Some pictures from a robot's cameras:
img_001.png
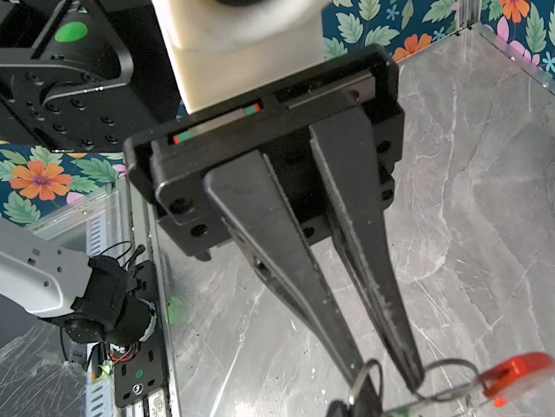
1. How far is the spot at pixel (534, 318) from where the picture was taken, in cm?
39.6
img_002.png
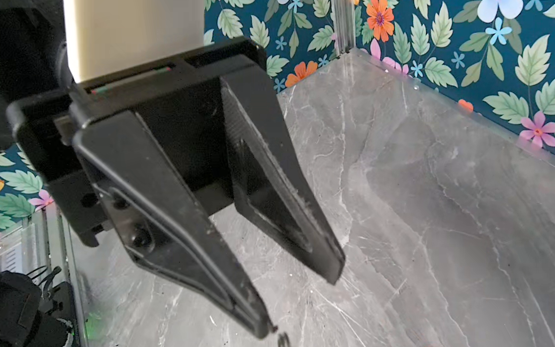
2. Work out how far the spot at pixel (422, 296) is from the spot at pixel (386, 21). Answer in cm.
54.5
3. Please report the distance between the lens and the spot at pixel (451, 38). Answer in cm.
59.3
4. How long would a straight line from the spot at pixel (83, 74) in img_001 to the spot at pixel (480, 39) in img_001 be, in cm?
72.6
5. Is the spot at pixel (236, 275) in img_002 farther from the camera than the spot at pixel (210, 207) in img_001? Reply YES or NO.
NO
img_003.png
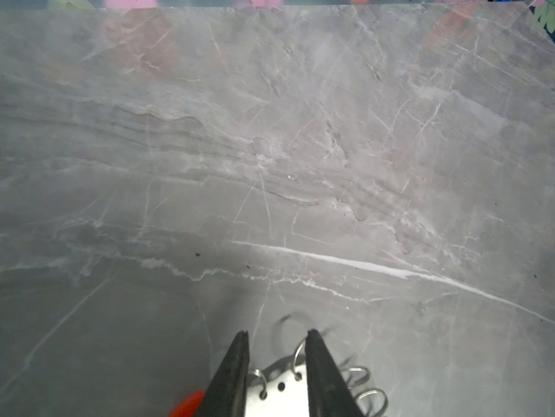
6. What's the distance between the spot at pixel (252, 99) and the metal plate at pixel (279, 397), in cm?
17.6
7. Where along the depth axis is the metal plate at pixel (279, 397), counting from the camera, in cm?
11.9
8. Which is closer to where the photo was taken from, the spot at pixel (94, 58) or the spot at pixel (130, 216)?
spot at pixel (130, 216)
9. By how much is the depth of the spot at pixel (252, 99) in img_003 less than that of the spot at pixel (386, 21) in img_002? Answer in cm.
54.3
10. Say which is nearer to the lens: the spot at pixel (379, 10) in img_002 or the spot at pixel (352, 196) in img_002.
spot at pixel (352, 196) in img_002
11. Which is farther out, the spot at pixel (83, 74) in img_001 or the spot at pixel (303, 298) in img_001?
spot at pixel (83, 74) in img_001
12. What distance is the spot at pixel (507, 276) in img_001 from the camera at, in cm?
43.2
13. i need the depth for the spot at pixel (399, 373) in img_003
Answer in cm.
14.1
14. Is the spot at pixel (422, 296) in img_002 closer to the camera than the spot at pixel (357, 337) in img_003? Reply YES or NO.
NO
